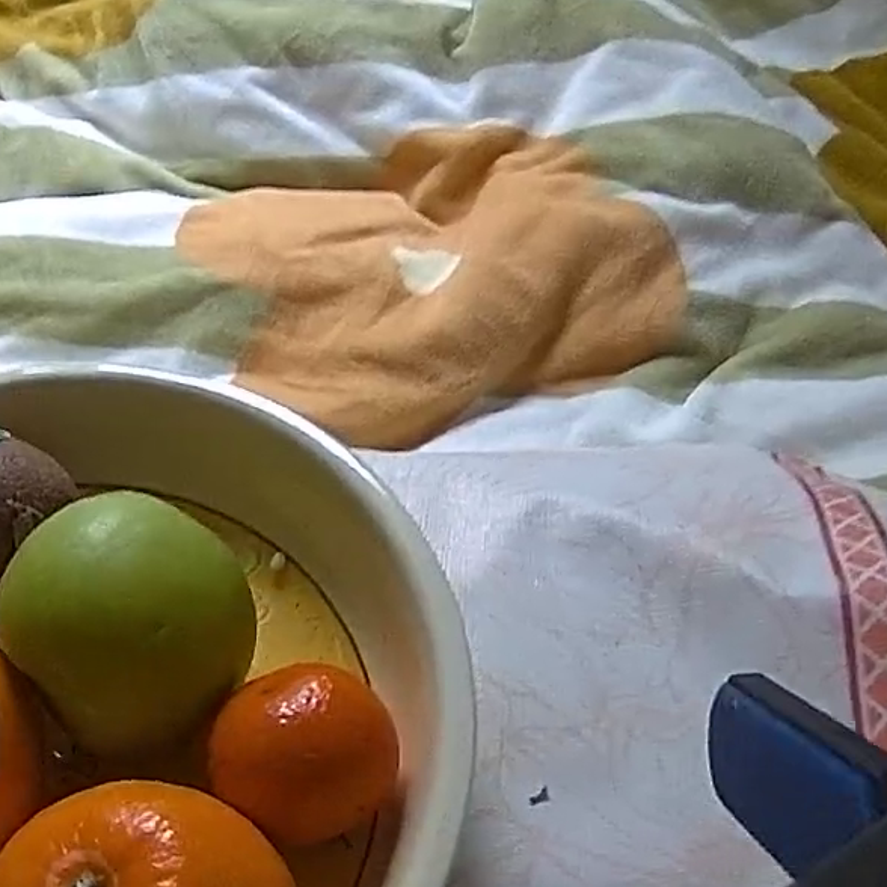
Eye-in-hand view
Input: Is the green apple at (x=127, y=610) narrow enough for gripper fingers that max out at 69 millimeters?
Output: yep
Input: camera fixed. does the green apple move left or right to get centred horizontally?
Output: right
